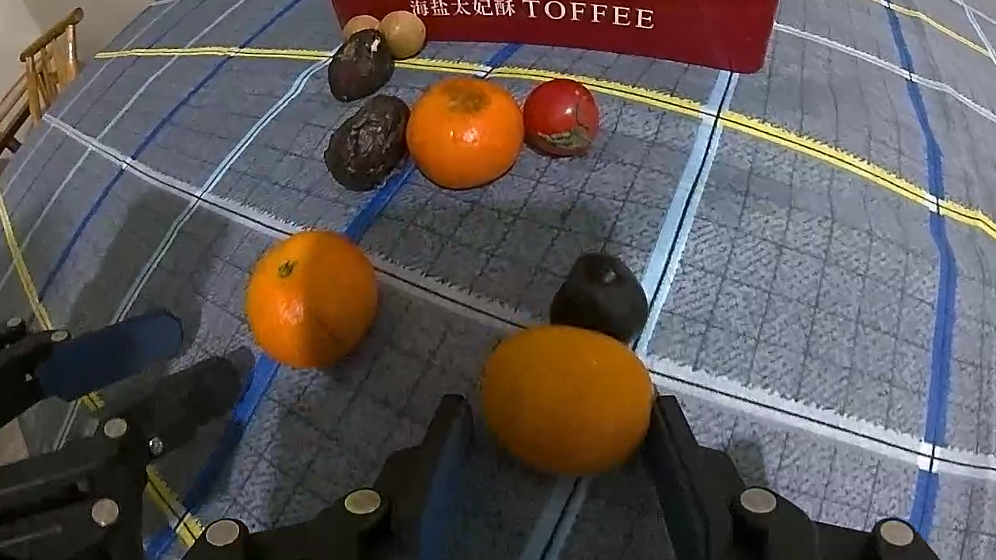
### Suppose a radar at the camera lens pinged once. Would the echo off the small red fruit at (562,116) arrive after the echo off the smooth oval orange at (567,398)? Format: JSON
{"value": "yes"}

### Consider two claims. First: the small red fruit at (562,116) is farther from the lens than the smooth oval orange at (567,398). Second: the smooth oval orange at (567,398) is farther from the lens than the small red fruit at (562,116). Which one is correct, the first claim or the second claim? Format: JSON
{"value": "the first claim"}

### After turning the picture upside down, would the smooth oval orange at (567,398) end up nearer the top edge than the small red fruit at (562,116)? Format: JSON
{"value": "yes"}

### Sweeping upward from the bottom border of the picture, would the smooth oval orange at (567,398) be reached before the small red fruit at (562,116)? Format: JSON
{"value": "yes"}

